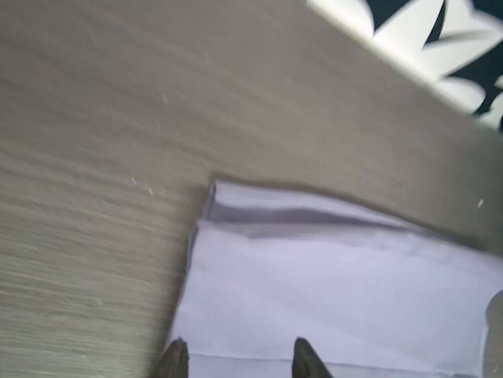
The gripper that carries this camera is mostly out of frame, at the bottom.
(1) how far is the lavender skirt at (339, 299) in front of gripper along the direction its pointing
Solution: It's 13.1 cm.
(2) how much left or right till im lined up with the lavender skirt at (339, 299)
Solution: Something like 10.4 cm to the right.
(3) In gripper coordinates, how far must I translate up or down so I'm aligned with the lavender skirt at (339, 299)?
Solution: Move the gripper 10.5 cm down.
